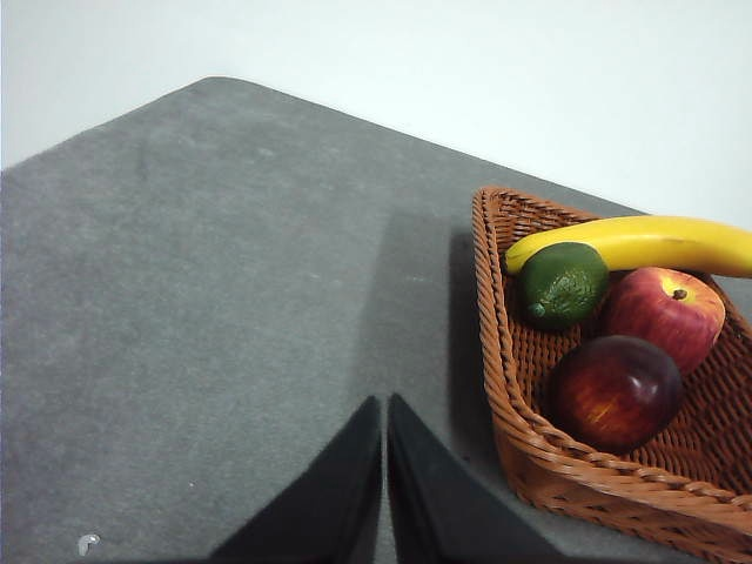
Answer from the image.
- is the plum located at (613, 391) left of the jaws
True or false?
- false
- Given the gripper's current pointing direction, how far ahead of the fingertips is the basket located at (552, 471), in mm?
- I'd say 69 millimetres.
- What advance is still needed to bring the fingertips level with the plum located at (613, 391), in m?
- Still 0.123 metres.
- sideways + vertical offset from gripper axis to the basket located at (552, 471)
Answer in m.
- It's 0.066 metres right and 0.074 metres down in the gripper's frame.
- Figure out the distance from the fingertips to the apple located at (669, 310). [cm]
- I estimate 26.3 centimetres.
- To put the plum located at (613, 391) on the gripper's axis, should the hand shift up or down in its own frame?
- For pointing at the plum located at (613, 391), the required vertical shift in the gripper frame is down.
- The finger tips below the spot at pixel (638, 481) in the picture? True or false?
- False.
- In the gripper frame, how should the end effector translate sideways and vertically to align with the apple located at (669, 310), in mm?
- To line the gripper up with the apple located at (669, 310) in its own frame, it should move 170 millimetres right and 58 millimetres down.
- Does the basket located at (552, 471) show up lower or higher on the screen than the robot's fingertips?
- In the shot, the basket located at (552, 471) appears lower than the robot's fingertips.
